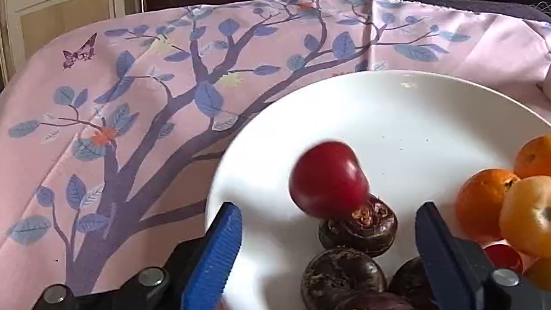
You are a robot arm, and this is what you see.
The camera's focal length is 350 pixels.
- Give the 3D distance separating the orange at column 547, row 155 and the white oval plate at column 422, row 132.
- approx 10.3 centimeters
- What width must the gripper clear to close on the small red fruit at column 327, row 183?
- I'd put it at 3.6 centimeters.
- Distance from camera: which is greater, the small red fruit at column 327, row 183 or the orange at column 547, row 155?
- The orange is farther.
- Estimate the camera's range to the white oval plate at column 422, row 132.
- Looks like 26.8 centimeters.
